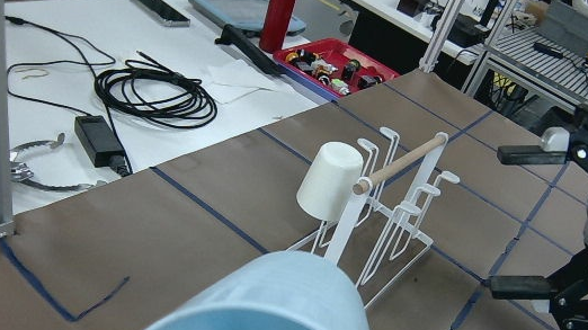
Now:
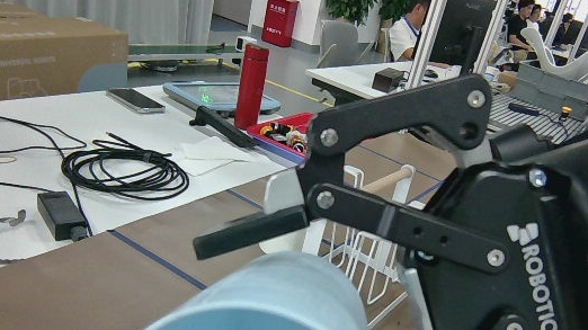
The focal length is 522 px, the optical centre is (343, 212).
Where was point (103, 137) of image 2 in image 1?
[133, 57]
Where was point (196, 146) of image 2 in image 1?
[223, 70]
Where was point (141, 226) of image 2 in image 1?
[180, 165]
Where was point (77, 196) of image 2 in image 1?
[111, 119]
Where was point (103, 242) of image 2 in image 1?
[147, 180]
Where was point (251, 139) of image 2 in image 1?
[277, 66]
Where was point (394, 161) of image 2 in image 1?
[418, 104]
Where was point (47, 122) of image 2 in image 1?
[75, 31]
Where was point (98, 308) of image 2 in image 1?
[149, 249]
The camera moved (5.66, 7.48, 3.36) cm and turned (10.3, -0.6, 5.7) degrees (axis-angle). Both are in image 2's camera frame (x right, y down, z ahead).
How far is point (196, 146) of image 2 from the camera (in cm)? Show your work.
Match in image 1: (223, 70)
Lens distortion: small
With the camera's turn undone = (223, 70) rotated by (-10.3, 0.6, -5.7) degrees = (224, 179)
Parallax in y = 179 - 146 = 33 px
Pixels from centre = 179 - 212 = -33 px
Depth = (focal length * move down - pixels from centre * move ahead) / parallax = (522 * 7.48 - (-33) * 3.36) / 33 = (3904.56 - (-110.88)) / 33 = 4015.44 / 33 = 121.7 cm
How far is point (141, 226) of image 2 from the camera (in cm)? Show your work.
Match in image 1: (180, 165)
Lens distortion: small
With the camera's turn undone = (180, 165) rotated by (-10.3, 0.6, -5.7) degrees = (186, 275)
Parallax in y = 275 - 226 = 49 px
Pixels from centre = 275 - 212 = 63 px
Depth = (focal length * move down - pixels from centre * move ahead) / parallax = (522 * 7.48 - 63 * 3.36) / 49 = (3904.56 - 211.68) / 49 = 3692.88 / 49 = 75.4 cm
